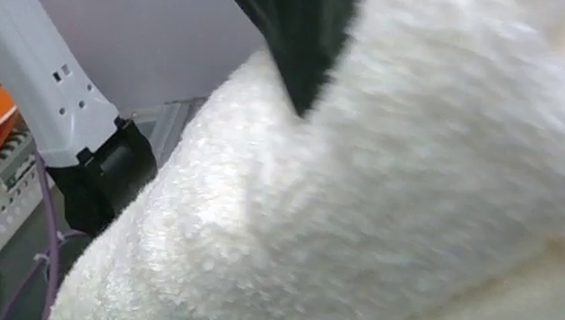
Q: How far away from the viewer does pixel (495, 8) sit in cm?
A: 7 centimetres
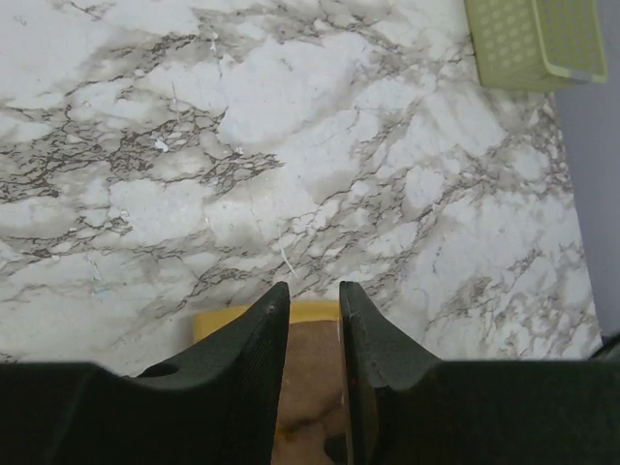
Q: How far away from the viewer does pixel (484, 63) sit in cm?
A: 51 centimetres
